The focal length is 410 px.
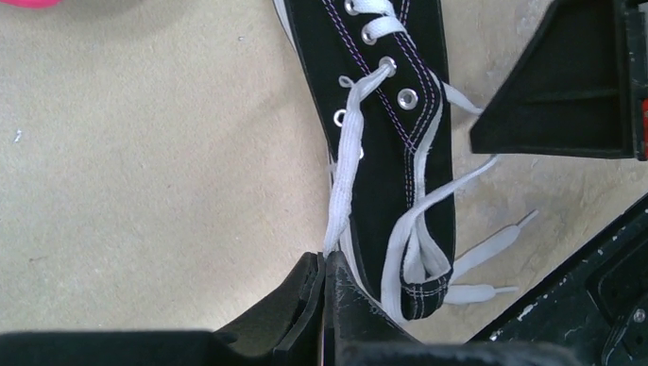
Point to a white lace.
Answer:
[347,171]

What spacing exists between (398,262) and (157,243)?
0.124 meters

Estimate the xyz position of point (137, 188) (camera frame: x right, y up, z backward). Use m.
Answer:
(-0.095, -0.003, -0.212)

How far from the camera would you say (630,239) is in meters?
0.265

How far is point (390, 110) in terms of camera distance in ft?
0.631

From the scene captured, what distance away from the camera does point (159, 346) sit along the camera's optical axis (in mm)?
33

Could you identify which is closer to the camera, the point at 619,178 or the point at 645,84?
the point at 645,84

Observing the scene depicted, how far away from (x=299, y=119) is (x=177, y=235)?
90 mm

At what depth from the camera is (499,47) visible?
247 millimetres

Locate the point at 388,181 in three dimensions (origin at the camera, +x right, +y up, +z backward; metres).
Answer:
(0.032, 0.001, -0.198)

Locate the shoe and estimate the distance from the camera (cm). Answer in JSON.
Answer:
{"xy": [395, 104], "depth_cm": 19.1}

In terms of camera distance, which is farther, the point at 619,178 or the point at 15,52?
the point at 619,178

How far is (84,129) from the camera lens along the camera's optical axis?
0.207 m

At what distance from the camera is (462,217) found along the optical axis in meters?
0.246

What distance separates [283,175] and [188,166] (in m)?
0.050

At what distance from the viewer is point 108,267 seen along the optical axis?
0.210m

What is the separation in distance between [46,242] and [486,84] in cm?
25.7

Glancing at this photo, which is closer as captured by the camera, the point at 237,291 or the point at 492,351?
the point at 492,351

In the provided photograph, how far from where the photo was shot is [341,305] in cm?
9.1
